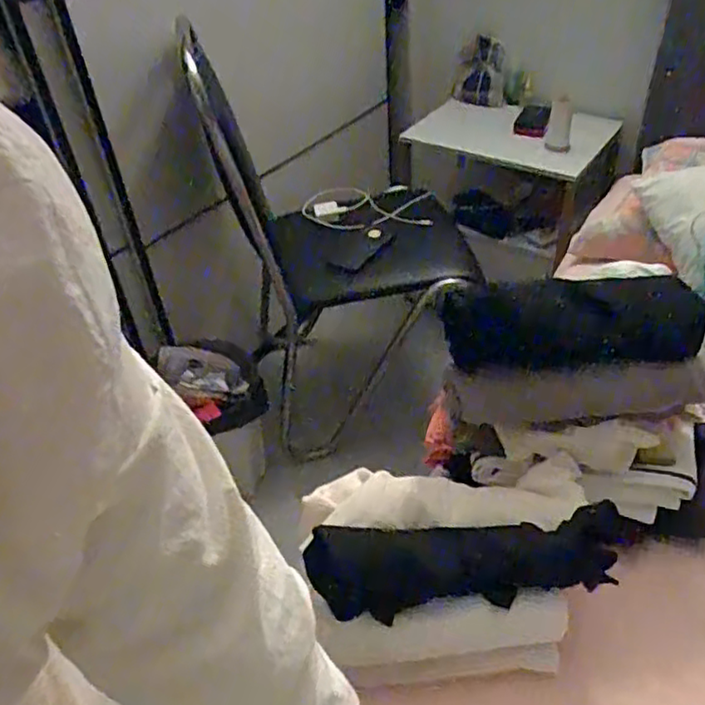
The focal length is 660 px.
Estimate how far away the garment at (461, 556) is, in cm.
67.1
